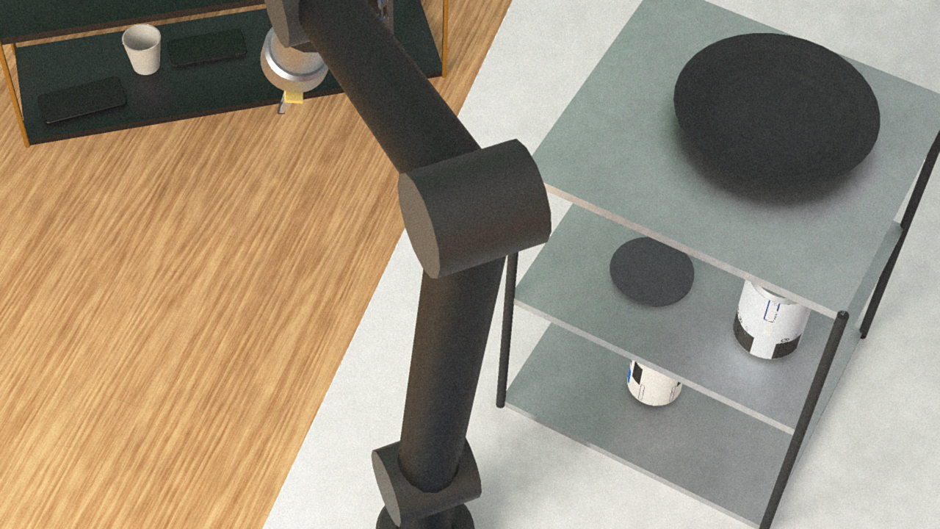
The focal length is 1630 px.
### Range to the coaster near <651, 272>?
From where the picture was taken, the coaster near <651, 272> is about 1.81m away.

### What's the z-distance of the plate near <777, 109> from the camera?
The plate near <777, 109> has a depth from the camera of 1.68m.

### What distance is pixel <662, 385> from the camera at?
Pixel <662, 385> appears at a camera distance of 1.92m.

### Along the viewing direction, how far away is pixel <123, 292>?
The photo places pixel <123, 292> at a depth of 2.89m.

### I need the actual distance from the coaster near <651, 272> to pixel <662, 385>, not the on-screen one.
From the coaster near <651, 272> to pixel <662, 385> it is 0.17m.

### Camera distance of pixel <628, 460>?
Pixel <628, 460> sits 1.92m from the camera.

